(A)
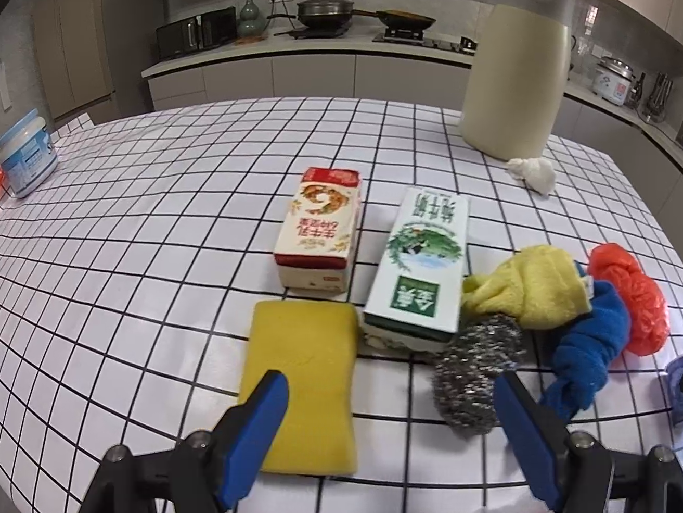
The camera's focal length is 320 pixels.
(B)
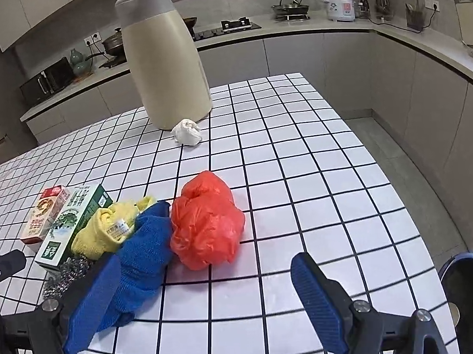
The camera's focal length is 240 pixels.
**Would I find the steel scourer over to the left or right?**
left

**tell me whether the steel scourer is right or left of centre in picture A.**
right

